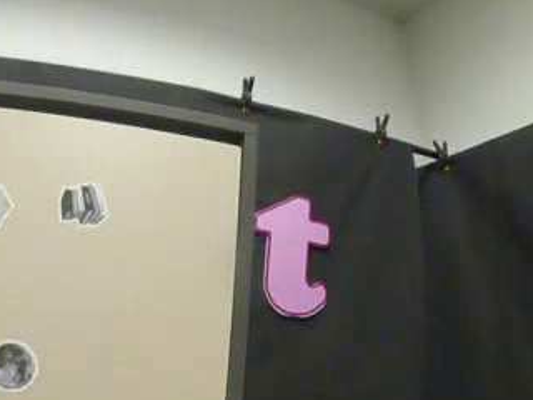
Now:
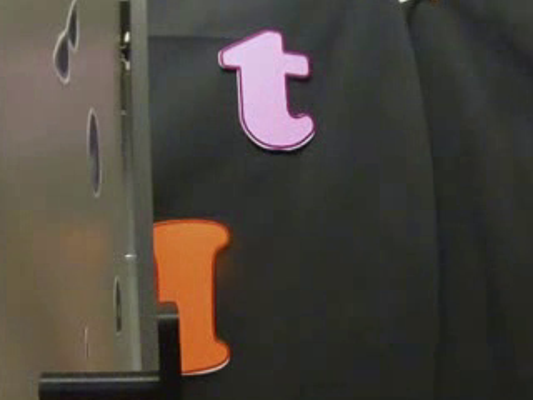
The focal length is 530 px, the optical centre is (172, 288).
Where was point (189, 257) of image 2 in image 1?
out of view
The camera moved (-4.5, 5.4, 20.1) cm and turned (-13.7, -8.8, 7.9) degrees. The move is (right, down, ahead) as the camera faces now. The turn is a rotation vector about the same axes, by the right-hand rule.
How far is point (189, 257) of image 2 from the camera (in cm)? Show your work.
In image 1: out of view, so can't triangulate
Depth by eye ≈ 87.3 cm
